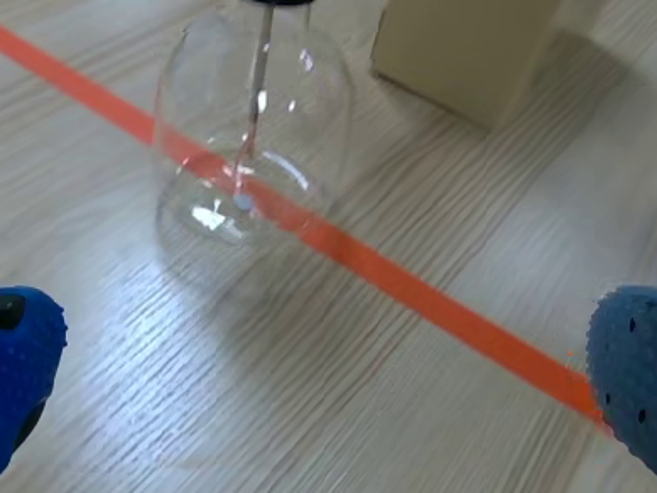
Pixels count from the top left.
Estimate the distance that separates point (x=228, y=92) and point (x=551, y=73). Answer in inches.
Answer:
11.6 inches
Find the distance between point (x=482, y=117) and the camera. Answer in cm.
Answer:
43.1 centimeters
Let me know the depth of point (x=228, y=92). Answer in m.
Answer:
0.279 meters
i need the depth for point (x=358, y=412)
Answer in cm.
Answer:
27.3 centimeters
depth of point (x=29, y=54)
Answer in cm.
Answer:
40.9 centimeters
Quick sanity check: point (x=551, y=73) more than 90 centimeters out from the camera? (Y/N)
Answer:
N
